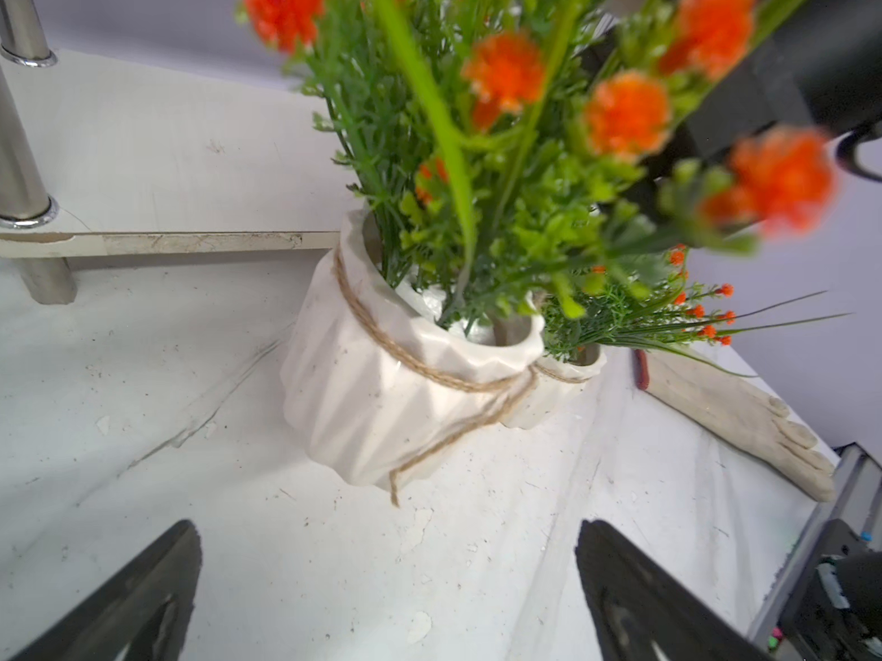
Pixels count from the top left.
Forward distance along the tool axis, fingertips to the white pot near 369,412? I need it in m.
0.047 metres
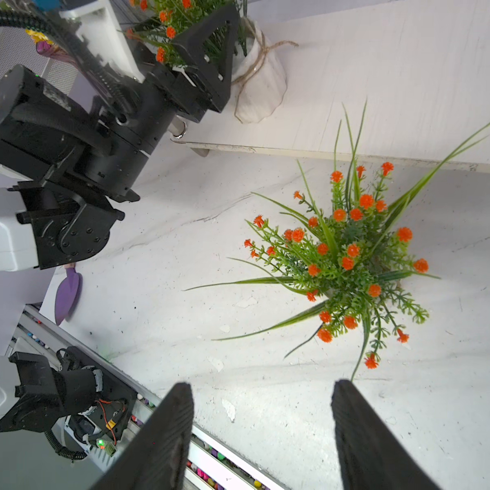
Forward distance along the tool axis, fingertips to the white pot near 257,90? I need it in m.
0.338 metres
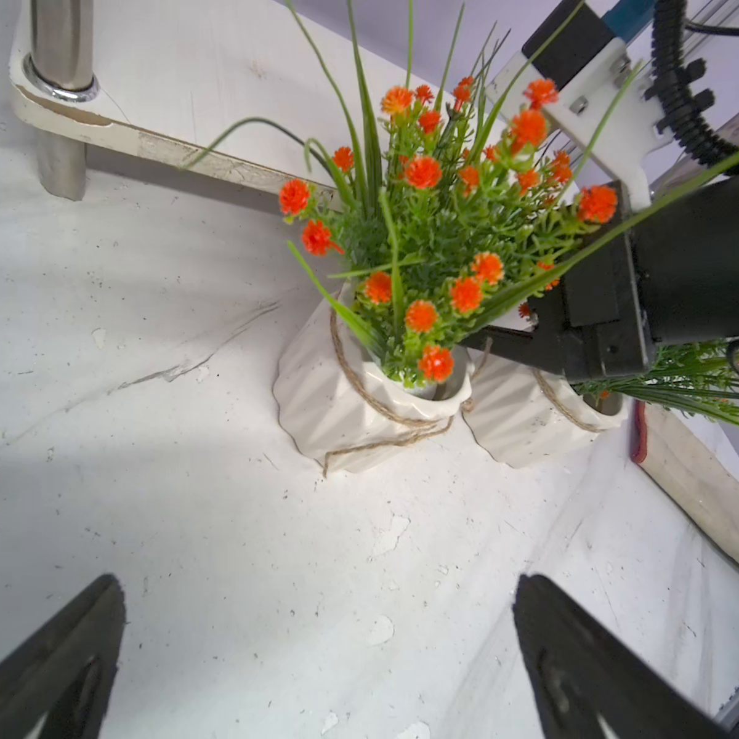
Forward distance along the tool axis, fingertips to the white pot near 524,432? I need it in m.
0.178 metres
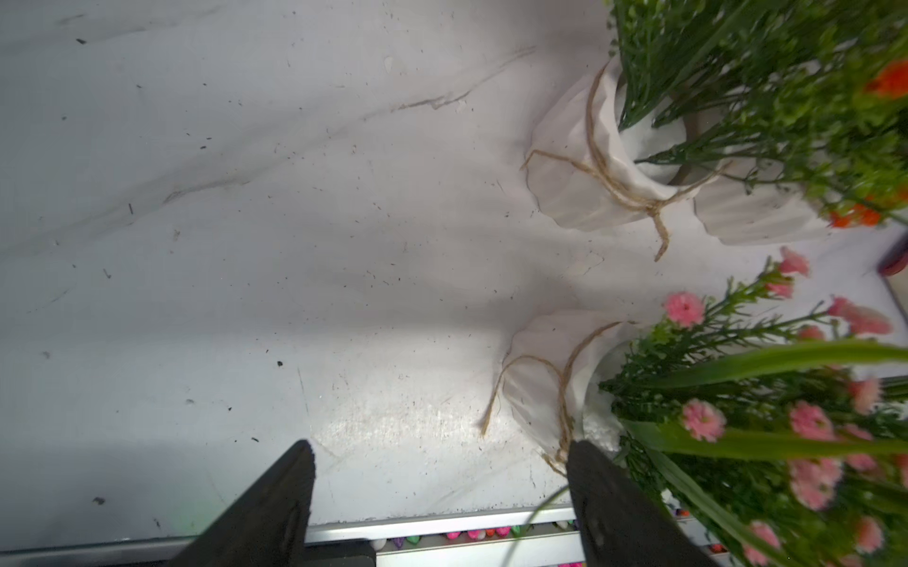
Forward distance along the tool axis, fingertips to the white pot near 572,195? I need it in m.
0.139 metres
